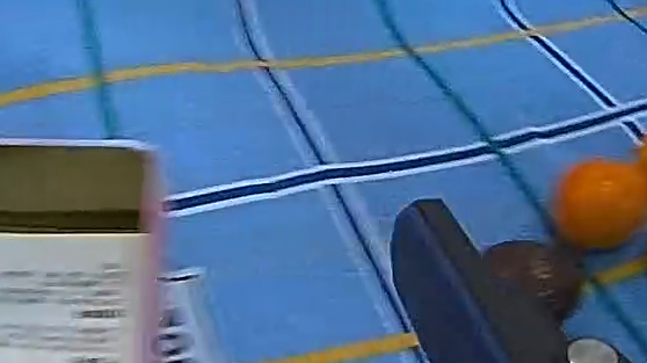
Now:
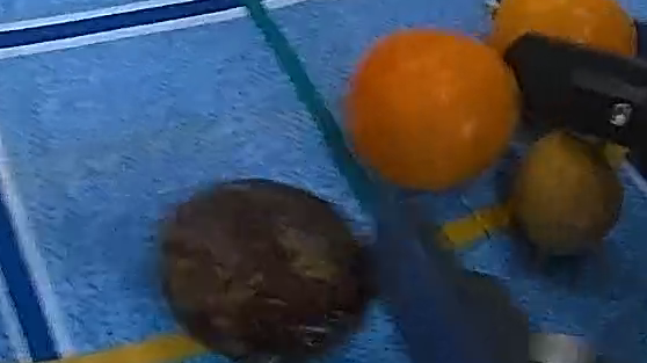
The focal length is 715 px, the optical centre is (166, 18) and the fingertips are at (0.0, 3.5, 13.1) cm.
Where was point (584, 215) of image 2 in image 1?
out of view
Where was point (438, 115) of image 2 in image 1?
[607, 207]
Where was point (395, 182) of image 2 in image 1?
[583, 245]
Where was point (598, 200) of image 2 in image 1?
out of view
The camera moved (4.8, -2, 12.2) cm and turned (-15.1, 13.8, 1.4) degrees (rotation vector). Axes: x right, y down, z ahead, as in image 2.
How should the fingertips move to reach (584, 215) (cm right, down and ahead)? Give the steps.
In image 1: out of view, so can't triangulate
Estimated depth: about 13.0 cm
Right of the camera: about 9.0 cm
Down from the camera: about 4.2 cm
Offset = (right, down, depth) - fingertips = (9.0, 4.2, 13.0) - (0.0, 3.5, 13.1) = (9.0, 0.7, -0.1) cm
If I closed now, would that point be between the fingertips? no
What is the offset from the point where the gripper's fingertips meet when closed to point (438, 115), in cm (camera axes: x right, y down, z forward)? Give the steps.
In image 1: (607, 207)
Lens distortion: too large to triangulate
Estimated depth: about 13.5 cm
Right of the camera: about 5.5 cm
Down from the camera: about 1.9 cm
Offset = (right, down, depth) - fingertips = (5.5, 1.9, 13.5) - (0.0, 3.5, 13.1) = (5.5, -1.6, 0.4) cm
If I closed now, would that point be between the fingertips? no
